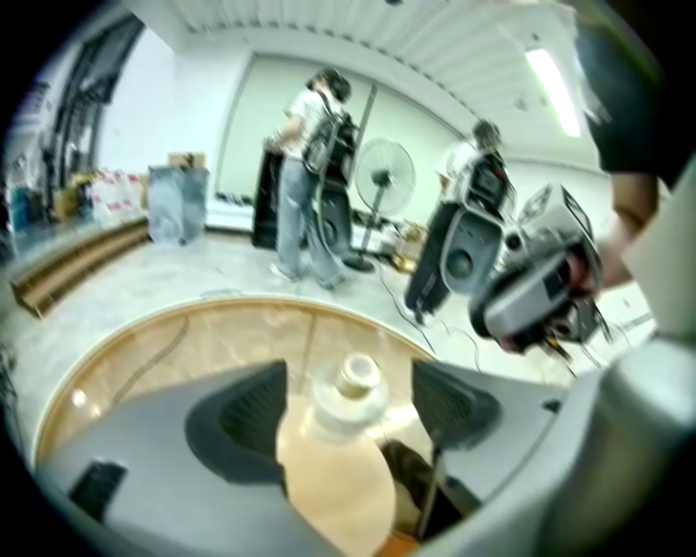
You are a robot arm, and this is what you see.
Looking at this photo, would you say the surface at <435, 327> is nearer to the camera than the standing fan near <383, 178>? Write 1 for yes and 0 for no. 1
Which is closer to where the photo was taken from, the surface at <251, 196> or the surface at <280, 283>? surface at <280, 283>
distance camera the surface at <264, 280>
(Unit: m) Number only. 1.22
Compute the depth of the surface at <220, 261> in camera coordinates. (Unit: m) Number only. 1.27
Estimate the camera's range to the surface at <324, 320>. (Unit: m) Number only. 0.32
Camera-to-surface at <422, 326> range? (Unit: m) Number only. 1.25
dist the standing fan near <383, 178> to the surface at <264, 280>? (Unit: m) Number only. 1.59
